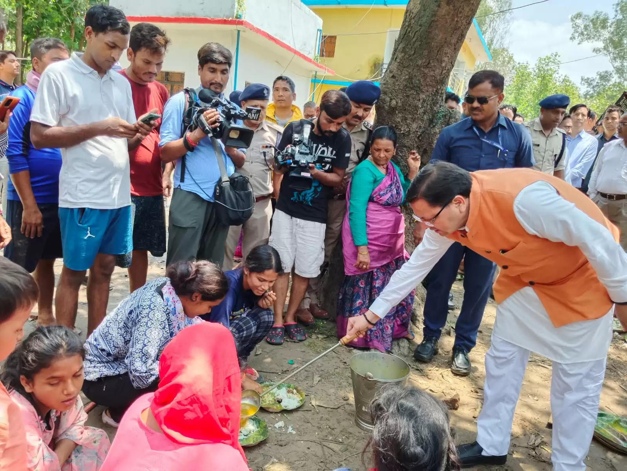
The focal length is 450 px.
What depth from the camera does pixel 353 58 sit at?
1728 cm

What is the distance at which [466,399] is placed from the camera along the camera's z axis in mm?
3082

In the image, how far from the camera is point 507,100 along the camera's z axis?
126ft

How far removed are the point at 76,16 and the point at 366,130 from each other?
37.8 ft

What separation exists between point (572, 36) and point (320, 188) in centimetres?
3418

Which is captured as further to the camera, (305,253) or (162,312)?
(305,253)

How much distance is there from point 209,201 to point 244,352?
1.06 m

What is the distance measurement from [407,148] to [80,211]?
2.69 metres

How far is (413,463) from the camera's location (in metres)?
1.20

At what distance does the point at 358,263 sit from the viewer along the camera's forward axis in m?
3.47

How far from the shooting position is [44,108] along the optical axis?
2465 millimetres

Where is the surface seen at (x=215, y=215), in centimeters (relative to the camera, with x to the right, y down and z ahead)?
(-69, -14, 316)

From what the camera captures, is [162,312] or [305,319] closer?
[162,312]

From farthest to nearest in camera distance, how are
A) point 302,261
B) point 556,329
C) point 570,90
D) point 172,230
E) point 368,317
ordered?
1. point 570,90
2. point 302,261
3. point 172,230
4. point 368,317
5. point 556,329

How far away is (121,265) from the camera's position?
2977 millimetres

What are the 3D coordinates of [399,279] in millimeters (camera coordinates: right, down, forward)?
(496, 254, 2562)

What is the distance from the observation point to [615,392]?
3.45m

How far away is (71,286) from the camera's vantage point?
8.96ft

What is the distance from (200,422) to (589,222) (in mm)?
1659

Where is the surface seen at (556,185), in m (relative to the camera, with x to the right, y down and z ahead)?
(1.10, -0.23, 2.03)

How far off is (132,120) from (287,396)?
6.74 feet

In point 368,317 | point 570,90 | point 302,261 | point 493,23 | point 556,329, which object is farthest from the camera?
point 493,23

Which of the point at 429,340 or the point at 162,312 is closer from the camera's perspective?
the point at 162,312
